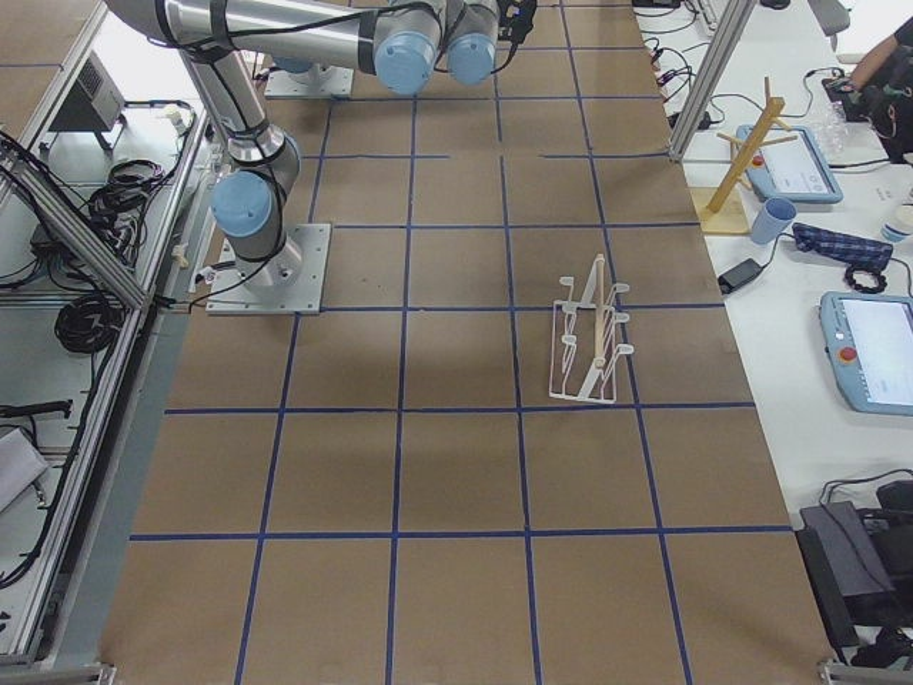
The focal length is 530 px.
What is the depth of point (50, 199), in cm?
153.1
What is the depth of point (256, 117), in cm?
100.8
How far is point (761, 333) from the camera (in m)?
1.232
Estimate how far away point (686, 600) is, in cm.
88.8
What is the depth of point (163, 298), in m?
2.138
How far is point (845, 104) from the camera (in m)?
1.568
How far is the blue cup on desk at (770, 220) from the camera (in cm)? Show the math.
Real span ≈ 12.1 cm
Edges: (752, 238), (788, 202)
Span in the image = sqrt((788 - 752)^2 + (238 - 202)^2) = 51 px
Depth = focal length * real span / span in the image = 530 * 12.1 / 51 = 125.7 cm
